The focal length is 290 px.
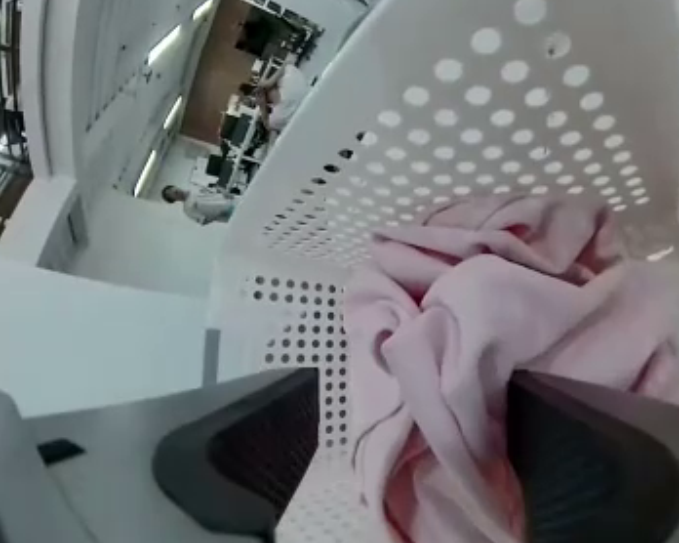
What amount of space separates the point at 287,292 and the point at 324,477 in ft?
0.639

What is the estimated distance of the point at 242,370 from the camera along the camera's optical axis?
303mm

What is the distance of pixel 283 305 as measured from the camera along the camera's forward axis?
12.88 inches

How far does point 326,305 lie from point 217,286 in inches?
4.64

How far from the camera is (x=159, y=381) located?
38.82 inches

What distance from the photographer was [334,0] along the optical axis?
5.164 ft

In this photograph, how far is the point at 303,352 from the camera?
0.328 m

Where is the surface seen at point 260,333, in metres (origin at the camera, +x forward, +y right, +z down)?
(0.315, -0.083, 0.064)

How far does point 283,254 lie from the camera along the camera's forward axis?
0.308m

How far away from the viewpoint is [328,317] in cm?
34.4

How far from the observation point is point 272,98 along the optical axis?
214.3 centimetres

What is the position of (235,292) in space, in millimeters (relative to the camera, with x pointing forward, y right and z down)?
(309, -107, 22)

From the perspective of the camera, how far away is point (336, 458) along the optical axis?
0.307m

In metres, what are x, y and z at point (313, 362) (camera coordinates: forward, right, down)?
(0.331, -0.030, 0.100)
